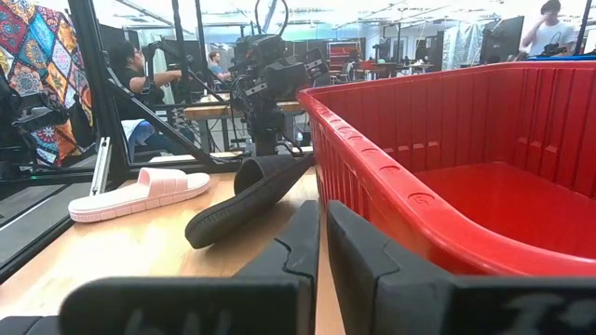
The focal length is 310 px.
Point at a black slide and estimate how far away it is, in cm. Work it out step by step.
Position in the image: (270, 173)
Edge pixels: (195, 247), (287, 155)
Apparent size = √((287 - 195)² + (247 - 155)²) = 130 px
Physical size ≈ 21.0 cm
Distance = focal length · physical size / apparent size = 310 · 21.0 / 130 = 50.1 cm
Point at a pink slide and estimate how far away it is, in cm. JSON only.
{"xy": [166, 186], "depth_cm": 60.0}
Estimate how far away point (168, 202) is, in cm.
60.2
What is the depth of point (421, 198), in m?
0.123
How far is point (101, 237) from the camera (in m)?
0.498
